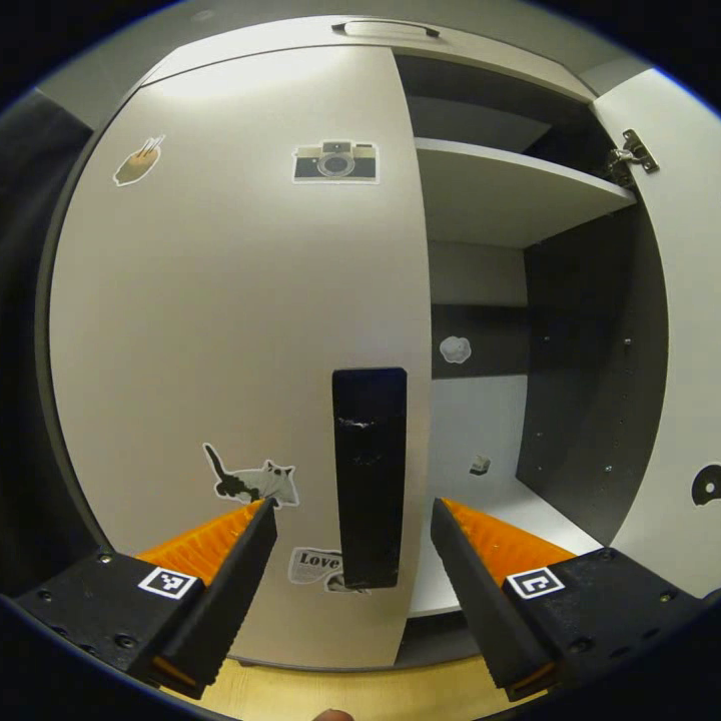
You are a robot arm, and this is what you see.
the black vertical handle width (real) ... 2.9cm.
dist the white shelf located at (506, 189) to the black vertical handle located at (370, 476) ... 30.7cm.
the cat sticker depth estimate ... 16.5cm.
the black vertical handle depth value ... 12.6cm.
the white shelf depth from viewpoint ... 24.3cm.
